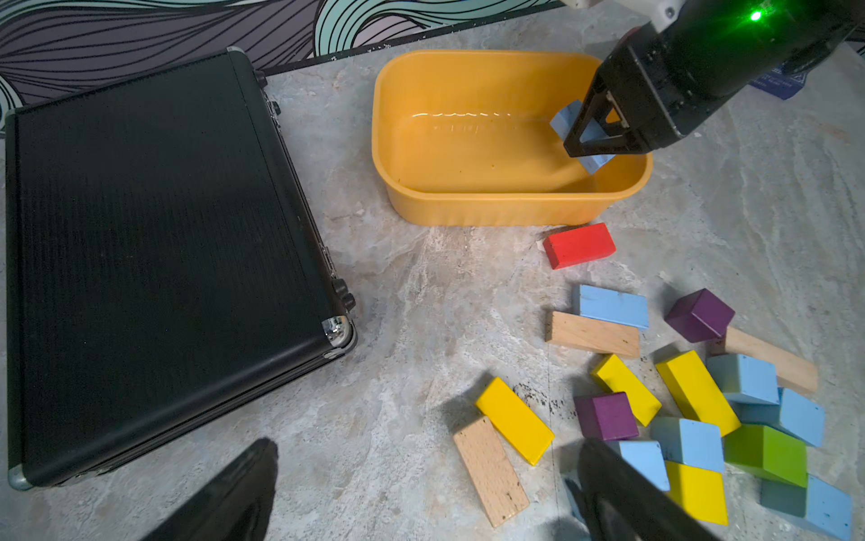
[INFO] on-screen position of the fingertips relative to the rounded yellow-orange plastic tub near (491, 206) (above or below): below
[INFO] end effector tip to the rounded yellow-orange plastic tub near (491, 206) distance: 20.6 centimeters
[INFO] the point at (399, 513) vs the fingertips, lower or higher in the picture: lower
